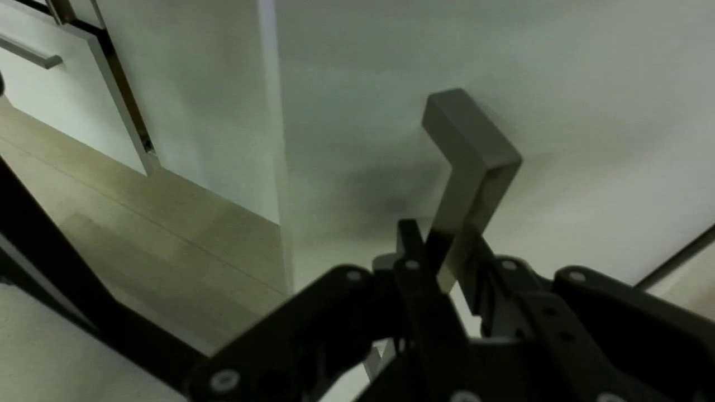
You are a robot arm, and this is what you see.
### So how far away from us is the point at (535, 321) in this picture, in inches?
3.7 inches

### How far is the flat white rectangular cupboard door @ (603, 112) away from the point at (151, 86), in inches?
32.0 inches

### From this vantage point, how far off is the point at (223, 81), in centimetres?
67.1 centimetres

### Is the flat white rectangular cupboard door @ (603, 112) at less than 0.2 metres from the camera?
Yes

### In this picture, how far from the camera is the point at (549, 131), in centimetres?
16.3 centimetres

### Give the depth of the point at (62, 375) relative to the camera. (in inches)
29.8 inches

